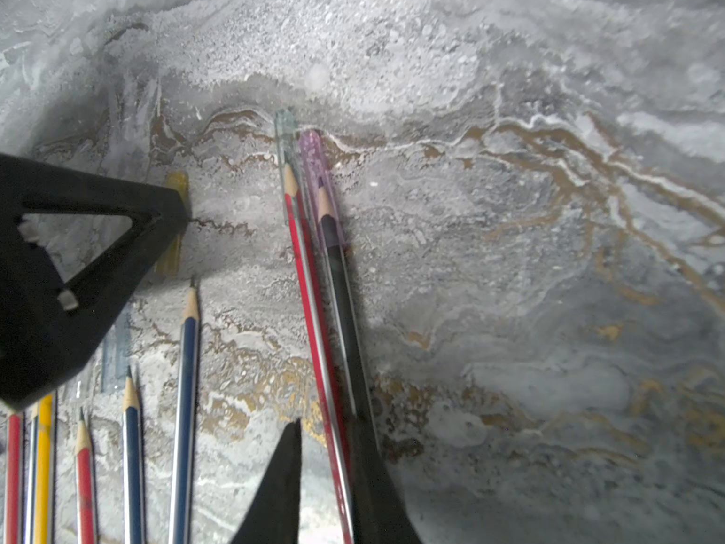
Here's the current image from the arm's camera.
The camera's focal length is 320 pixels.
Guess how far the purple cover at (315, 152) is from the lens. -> 12.7 cm
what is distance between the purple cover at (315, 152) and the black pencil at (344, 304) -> 5.9 cm
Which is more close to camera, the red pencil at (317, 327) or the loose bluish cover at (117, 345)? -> the red pencil
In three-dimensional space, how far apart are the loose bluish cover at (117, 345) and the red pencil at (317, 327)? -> 11.6 cm
